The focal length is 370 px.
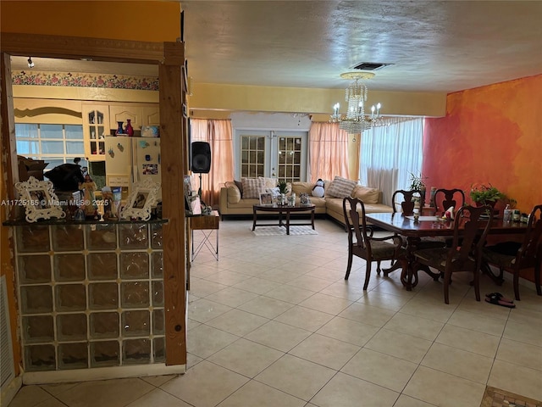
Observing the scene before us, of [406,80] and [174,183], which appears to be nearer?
[174,183]

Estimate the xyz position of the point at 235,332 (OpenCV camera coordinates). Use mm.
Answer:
(-281, 1009, 2891)

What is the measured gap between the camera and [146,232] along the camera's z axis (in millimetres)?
2285

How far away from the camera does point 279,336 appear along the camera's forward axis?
285 cm

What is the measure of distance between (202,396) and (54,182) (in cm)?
161

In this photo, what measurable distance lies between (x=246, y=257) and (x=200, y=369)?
2.61 metres

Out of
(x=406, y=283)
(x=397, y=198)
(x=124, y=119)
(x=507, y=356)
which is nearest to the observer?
(x=507, y=356)

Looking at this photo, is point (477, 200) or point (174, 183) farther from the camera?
point (477, 200)

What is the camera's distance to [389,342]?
2779mm

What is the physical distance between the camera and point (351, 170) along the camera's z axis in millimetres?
9219

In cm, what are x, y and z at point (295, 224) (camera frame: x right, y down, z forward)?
(48, 40, 715)

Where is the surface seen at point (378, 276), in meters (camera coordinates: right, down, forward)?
(1.24, 0.84, 4.26)

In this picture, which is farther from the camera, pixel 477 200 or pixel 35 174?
pixel 477 200

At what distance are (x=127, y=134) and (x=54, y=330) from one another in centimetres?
306

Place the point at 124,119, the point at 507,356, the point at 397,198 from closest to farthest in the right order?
the point at 507,356 < the point at 124,119 < the point at 397,198

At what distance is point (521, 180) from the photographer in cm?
416

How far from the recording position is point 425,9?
7.46 ft

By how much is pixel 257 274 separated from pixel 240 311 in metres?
1.04

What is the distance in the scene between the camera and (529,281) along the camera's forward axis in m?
4.02

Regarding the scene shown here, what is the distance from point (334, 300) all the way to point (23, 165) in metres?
2.75

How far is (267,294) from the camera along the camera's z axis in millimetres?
3670

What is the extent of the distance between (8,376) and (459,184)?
5.27 meters

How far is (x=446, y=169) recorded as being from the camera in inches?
213
